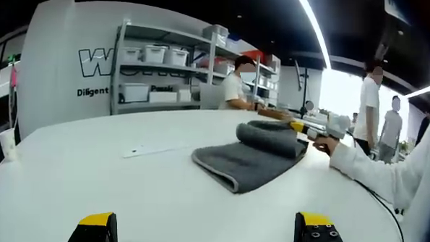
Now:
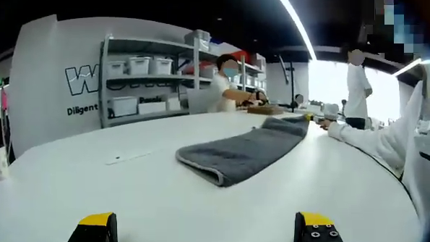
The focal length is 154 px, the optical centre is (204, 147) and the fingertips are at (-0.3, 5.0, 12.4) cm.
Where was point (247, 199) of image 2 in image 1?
[257, 208]
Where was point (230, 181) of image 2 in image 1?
[244, 189]
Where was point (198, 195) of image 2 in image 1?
[213, 200]
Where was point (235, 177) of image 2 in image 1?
[248, 186]
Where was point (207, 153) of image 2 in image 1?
[224, 158]
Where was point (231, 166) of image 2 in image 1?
[246, 174]
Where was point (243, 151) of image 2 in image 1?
[256, 160]
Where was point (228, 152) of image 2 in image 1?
[242, 159]
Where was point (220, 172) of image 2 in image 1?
[235, 179]
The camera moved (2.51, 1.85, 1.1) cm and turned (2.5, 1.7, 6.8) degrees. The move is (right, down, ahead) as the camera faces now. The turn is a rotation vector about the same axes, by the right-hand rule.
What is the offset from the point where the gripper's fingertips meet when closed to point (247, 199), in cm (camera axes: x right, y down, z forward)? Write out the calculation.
Match in image 1: (257, 208)
Lens distortion: too large to triangulate
Depth by eye ≈ 17.4 cm
Right of the camera ≈ 5.2 cm
Down from the camera ≈ 6.3 cm
Offset = (right, down, depth) - fingertips = (5.2, 6.3, 17.4) - (-0.3, 5.0, 12.4) = (5.5, 1.3, 5.0) cm
Would closing now pinch that exact spot? no
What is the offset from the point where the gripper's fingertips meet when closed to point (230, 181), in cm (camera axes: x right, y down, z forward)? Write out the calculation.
Match in image 1: (244, 189)
Lens distortion: too large to triangulate
Depth by eye ≈ 20.5 cm
Right of the camera ≈ 3.6 cm
Down from the camera ≈ 4.7 cm
Offset = (right, down, depth) - fingertips = (3.6, 4.7, 20.5) - (-0.3, 5.0, 12.4) = (3.9, -0.3, 8.1) cm
Would closing now pinch that exact spot? no
